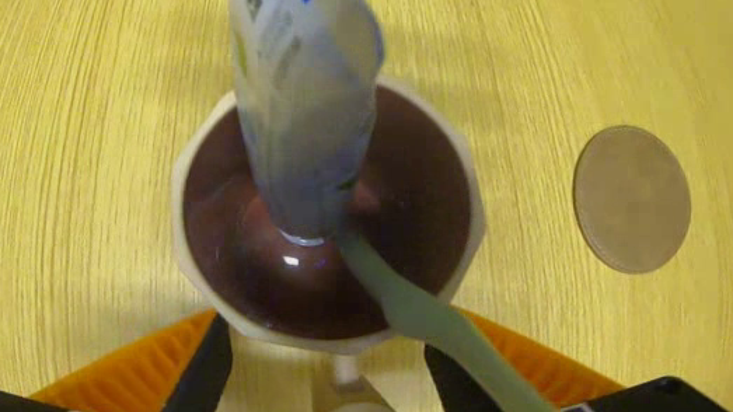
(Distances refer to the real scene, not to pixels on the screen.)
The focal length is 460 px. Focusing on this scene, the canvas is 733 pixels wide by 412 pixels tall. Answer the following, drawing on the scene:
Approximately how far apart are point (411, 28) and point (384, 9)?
23mm

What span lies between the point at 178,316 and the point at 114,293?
0.126ft

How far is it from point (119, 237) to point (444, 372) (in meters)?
0.183

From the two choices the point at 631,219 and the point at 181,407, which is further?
the point at 631,219

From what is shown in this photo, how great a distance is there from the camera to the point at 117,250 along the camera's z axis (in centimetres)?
21.6

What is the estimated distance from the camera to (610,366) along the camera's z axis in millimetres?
250

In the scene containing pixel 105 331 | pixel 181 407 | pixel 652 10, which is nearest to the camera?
pixel 181 407

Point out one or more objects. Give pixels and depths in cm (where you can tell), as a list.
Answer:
- cup [262,273]
- table [0,180]: 20.6 cm

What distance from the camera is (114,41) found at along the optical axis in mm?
231

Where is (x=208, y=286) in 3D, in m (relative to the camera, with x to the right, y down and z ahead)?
(-0.047, 0.029, 0.128)

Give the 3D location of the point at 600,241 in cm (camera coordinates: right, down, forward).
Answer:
(14.9, 3.1, 26.0)

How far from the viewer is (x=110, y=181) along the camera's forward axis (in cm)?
22.0

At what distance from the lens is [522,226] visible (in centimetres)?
25.4

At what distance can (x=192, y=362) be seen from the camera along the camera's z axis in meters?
0.120

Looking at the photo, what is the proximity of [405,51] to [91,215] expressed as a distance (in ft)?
0.712

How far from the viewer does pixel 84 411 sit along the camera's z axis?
0.083 metres

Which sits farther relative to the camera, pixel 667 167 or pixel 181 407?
pixel 667 167

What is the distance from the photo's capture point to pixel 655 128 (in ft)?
0.921
